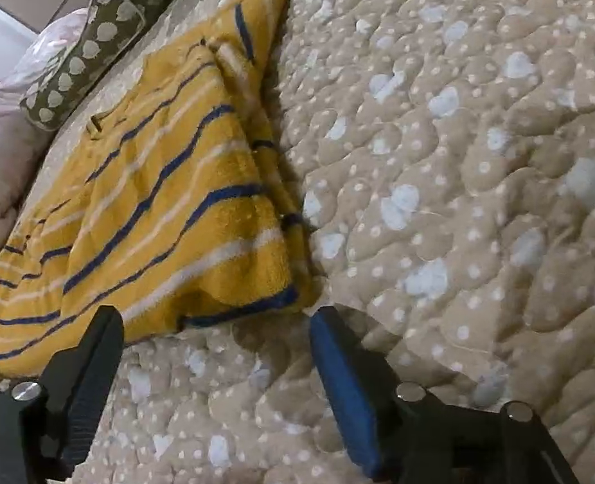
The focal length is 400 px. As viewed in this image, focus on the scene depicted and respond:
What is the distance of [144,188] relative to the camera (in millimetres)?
182

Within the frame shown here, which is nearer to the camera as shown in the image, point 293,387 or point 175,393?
point 293,387

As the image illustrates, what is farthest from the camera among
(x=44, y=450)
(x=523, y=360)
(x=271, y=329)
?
(x=271, y=329)

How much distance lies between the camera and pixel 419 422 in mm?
73

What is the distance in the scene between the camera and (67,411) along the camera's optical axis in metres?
0.07

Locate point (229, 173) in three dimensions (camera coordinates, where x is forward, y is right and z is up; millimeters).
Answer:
(147, -26, 26)

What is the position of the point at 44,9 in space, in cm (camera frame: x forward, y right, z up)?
(170.6, -147.2, 141.1)

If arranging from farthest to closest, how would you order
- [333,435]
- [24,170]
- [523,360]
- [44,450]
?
[24,170] → [333,435] → [523,360] → [44,450]

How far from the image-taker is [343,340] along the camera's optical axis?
0.330 feet

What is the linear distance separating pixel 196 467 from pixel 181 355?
0.165 ft

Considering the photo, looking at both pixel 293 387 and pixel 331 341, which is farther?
pixel 293 387

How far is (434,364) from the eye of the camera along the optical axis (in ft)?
0.33

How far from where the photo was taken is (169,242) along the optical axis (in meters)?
0.15

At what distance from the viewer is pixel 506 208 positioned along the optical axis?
101mm

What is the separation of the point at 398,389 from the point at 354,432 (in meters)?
0.01

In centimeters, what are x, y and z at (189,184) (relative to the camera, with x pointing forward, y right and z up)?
(15.8, -4.4, 2.4)

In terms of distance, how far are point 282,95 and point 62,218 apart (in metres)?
0.17

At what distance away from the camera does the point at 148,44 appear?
0.49 m

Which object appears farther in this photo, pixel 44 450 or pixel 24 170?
pixel 24 170

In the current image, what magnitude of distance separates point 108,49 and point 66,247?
472 mm

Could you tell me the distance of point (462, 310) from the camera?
0.329ft

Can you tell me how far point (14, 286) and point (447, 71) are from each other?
1.302 feet
